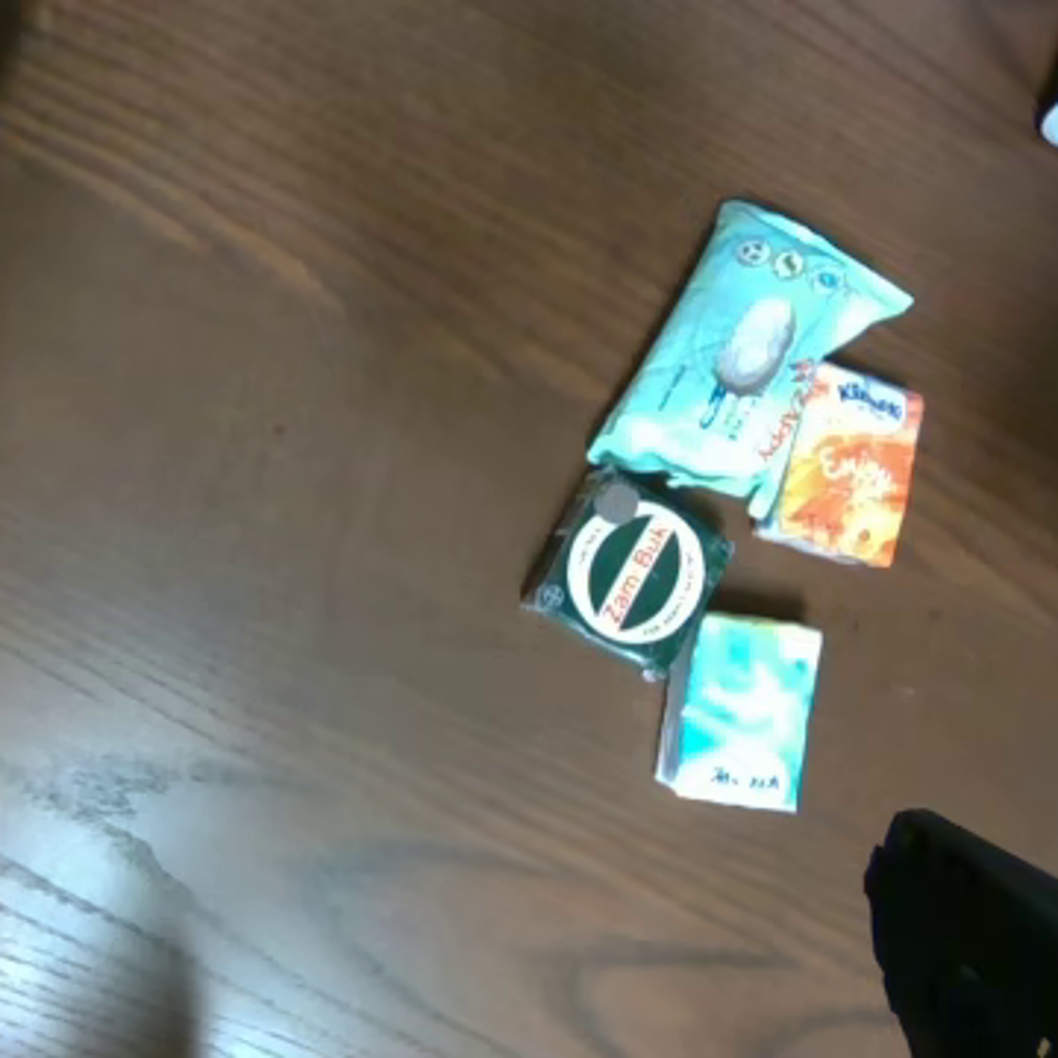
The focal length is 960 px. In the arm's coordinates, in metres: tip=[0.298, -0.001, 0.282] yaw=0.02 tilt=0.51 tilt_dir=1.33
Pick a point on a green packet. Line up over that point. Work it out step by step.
Green packet: at (627, 571)
Where the gripper would land: (297, 640)
Offset right in the image ~ 0.129 m
Offset up in the image ~ 0.030 m
Image right, in the arm's axes = (cos(yaw), sin(yaw)) = (cos(0.02), sin(0.02)) = (1.000, 0.020)
Image up, in the arm's axes = (-sin(yaw), cos(yaw)) = (-0.020, 1.000)
Move = offset right * image right + offset up * image up = 0.129 * (1.000, 0.020) + 0.030 * (-0.020, 1.000) = (0.128, 0.033) m
Target = tip + move = (0.298, -0.001) + (0.128, 0.033) = (0.426, 0.032) m
Distance to move = sqrt(0.128**2 + 0.033**2) = 0.132 m
Lined up already (within 0.02 m)? 0.132 >= 0.02, so no
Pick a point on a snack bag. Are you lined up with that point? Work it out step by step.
Snack bag: at (839, 515)
Where the gripper would land: (297, 640)
Offset right in the image ~ 0.213 m
Offset up in the image ~ 0.054 m
Image right, in the arm's axes = (cos(yaw), sin(yaw)) = (cos(0.02), sin(0.02)) = (1.000, 0.020)
Image up, in the arm's axes = (-sin(yaw), cos(yaw)) = (-0.020, 1.000)
Move = offset right * image right + offset up * image up = 0.213 * (1.000, 0.020) + 0.054 * (-0.020, 1.000) = (0.212, 0.058) m
Target = tip + move = (0.298, -0.001) + (0.212, 0.058) = (0.510, 0.057) m
Distance to move = sqrt(0.212**2 + 0.058**2) = 0.220 m
Lined up (within 0.02 m)? 0.220 >= 0.02, so no
